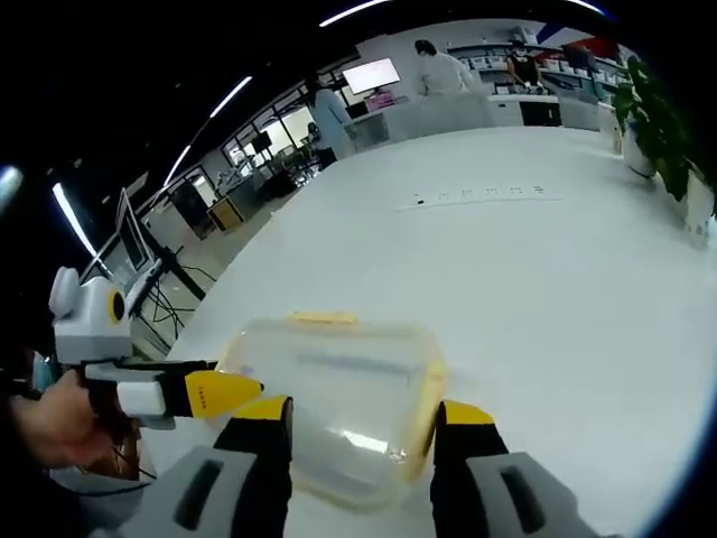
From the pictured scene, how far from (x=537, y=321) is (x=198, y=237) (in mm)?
6222

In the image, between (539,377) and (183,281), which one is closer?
(539,377)

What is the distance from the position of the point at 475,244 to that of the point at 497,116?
79.5cm

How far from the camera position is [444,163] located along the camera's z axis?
464 mm

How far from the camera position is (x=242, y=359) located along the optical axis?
6.87 inches

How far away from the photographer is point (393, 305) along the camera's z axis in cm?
24.4

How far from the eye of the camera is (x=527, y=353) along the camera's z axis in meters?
0.149

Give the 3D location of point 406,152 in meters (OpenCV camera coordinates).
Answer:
(0.138, -0.407, 0.626)

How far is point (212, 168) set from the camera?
4.494 metres

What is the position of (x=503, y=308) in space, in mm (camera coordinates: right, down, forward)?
(129, 20, 185)

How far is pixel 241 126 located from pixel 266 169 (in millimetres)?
1599

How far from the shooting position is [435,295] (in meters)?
0.231

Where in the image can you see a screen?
[370, 76]

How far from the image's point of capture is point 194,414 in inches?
5.87

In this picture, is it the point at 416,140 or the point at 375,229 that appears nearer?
the point at 375,229

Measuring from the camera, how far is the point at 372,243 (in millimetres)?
342

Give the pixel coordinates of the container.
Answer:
(325,387)

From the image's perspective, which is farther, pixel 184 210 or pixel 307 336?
pixel 184 210

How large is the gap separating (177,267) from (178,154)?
5568 millimetres
